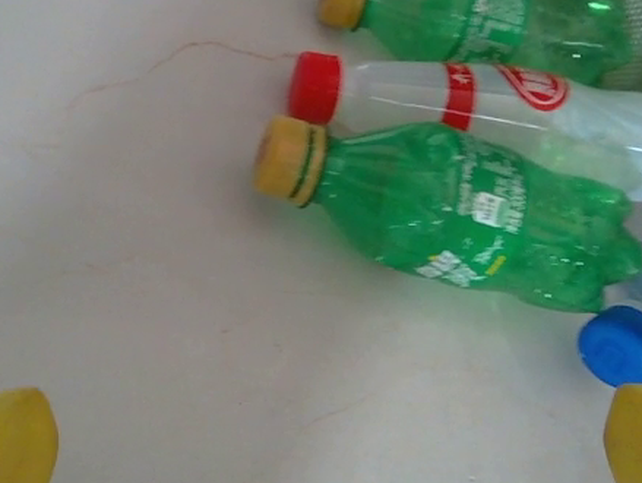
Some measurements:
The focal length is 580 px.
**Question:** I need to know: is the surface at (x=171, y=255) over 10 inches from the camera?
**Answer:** nope

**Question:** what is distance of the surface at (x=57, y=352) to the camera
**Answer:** about 7.3 inches

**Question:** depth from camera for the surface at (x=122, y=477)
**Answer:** about 7.1 inches

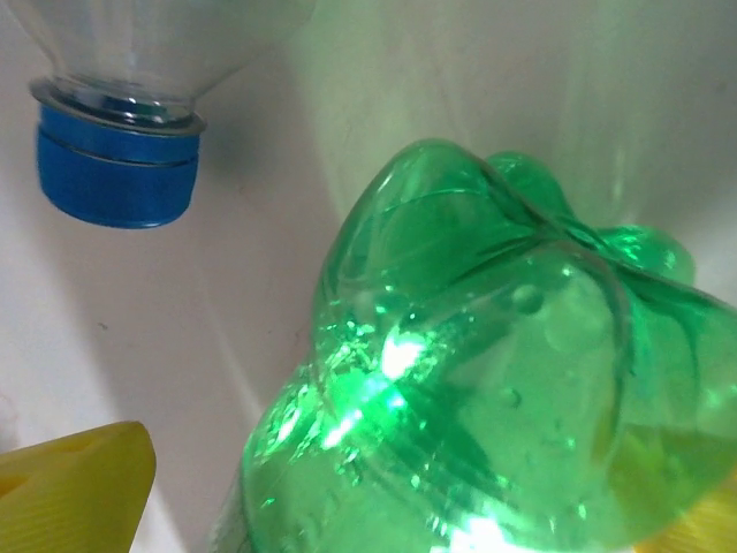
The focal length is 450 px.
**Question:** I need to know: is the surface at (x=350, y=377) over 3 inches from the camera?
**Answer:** yep

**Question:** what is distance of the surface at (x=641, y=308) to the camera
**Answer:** about 3.3 inches

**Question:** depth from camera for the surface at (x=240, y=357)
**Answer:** about 5.8 inches

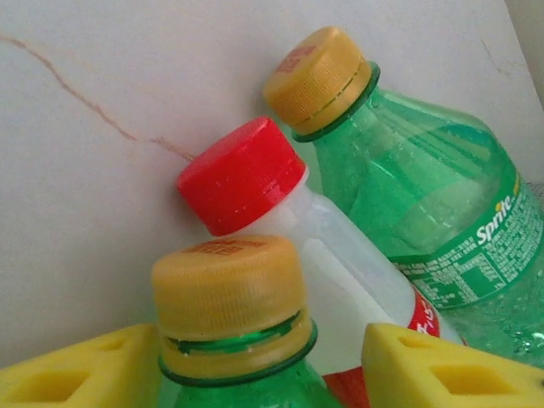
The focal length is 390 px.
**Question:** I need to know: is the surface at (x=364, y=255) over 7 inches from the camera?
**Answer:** nope

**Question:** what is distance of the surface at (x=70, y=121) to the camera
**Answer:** about 3.4 inches

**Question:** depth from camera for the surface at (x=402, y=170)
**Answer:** about 4.4 inches

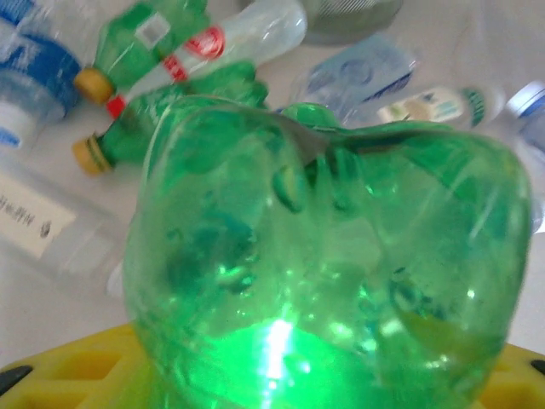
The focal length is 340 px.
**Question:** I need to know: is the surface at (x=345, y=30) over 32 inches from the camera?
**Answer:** nope

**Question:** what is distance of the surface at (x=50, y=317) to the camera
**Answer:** about 9.3 inches

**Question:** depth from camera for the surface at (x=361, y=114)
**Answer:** about 10.4 inches

